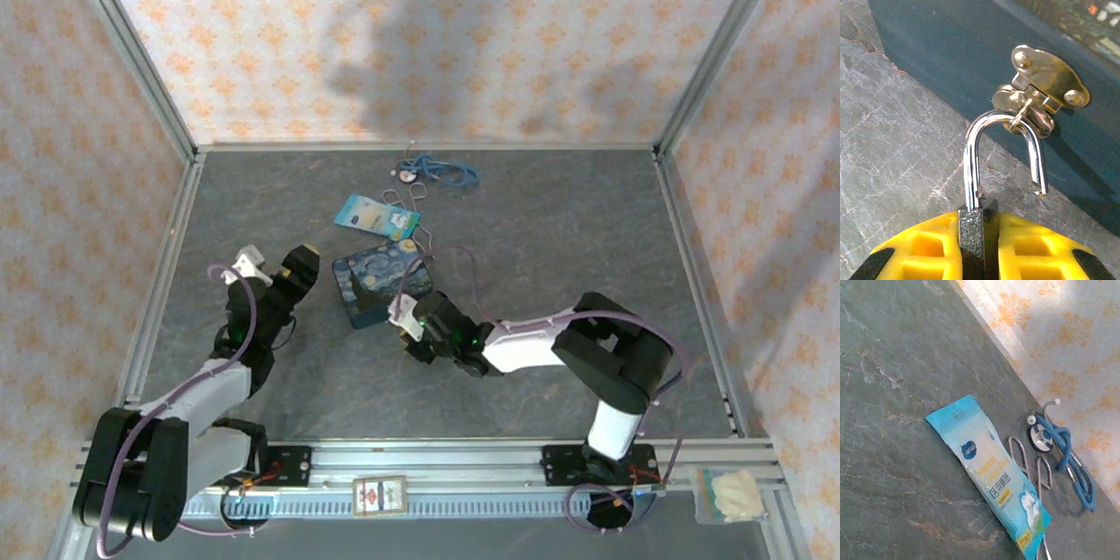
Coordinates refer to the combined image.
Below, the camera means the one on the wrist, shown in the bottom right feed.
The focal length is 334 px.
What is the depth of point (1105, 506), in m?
0.656
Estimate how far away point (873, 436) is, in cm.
24.0
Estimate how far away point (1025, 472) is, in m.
0.414
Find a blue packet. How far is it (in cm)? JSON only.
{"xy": [992, 478], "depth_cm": 32.7}
